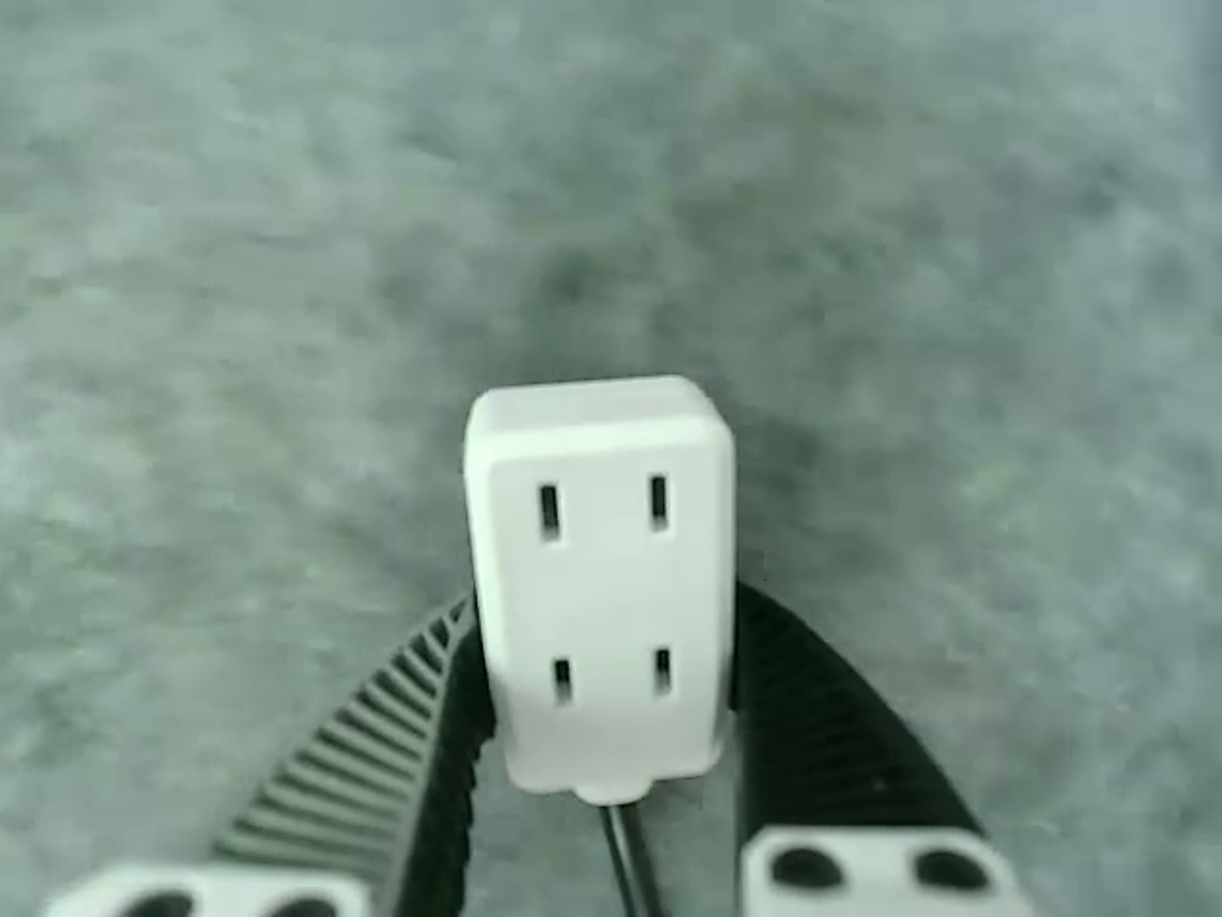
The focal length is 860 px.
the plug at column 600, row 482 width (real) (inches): 1.2
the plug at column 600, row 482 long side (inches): 2.1
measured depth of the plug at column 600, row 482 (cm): 9.2
